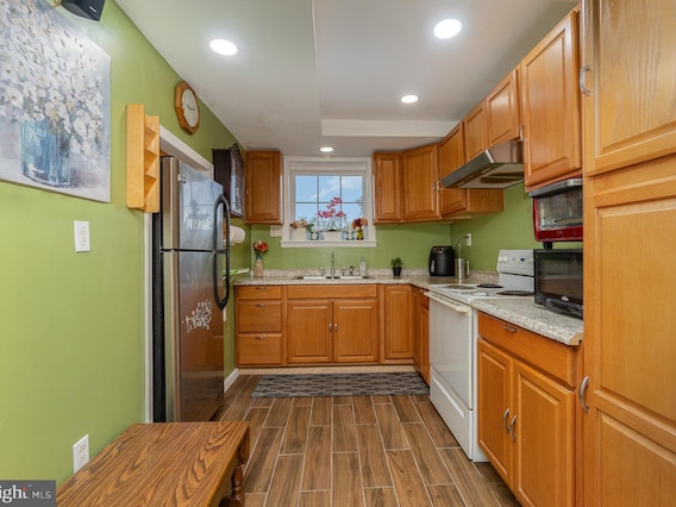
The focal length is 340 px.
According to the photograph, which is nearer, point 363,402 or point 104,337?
point 104,337

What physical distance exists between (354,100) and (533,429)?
2.52 m

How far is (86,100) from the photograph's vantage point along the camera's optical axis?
4.54ft

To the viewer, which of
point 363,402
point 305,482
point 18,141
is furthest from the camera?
point 363,402

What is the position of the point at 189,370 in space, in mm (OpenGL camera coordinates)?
(-856, -681, -2034)

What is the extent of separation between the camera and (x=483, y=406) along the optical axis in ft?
5.81

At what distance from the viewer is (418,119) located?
10.5 feet

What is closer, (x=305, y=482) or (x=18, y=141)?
(x=18, y=141)

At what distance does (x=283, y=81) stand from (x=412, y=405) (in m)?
2.52

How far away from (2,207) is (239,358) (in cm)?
263

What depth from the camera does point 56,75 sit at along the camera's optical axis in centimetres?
124

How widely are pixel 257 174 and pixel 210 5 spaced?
2.17 m

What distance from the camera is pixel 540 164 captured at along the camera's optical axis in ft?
5.35

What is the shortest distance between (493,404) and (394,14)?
2045 millimetres

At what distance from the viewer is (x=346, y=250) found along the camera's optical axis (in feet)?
13.3

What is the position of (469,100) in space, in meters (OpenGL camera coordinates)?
(1.09, 1.26, -2.77)

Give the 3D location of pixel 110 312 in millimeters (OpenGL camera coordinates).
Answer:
(-1000, -259, -1560)

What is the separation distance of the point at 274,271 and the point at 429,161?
211cm

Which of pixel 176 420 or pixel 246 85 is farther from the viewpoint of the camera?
pixel 246 85

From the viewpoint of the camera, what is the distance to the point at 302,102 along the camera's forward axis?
2514 mm

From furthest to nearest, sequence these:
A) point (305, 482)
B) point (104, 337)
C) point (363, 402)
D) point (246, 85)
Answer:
point (363, 402)
point (246, 85)
point (305, 482)
point (104, 337)

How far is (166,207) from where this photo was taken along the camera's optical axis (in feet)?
6.16

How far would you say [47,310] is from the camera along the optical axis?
122 cm
